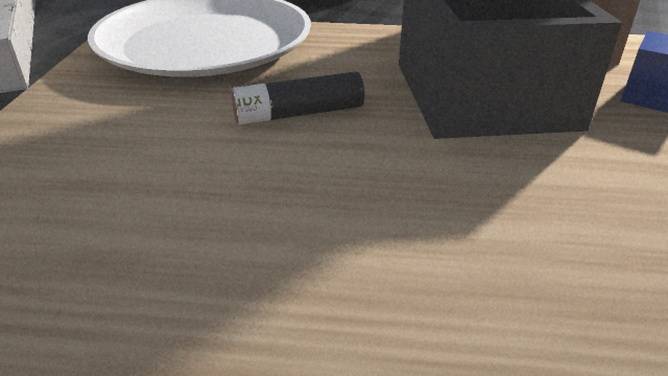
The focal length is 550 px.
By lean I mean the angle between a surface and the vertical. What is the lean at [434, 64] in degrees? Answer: 0
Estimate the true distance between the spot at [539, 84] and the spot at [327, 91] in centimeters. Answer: 9.9
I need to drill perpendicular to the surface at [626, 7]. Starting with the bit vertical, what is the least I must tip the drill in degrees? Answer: 90
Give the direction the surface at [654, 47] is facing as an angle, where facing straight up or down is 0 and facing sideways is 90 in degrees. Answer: 2
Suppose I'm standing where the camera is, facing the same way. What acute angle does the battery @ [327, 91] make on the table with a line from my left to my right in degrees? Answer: 18
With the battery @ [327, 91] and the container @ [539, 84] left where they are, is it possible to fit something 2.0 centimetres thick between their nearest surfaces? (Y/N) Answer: Y
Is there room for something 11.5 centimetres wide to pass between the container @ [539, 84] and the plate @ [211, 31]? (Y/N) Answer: N
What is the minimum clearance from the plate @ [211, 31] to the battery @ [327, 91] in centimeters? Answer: 2.9
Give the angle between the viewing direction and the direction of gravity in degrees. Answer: 54
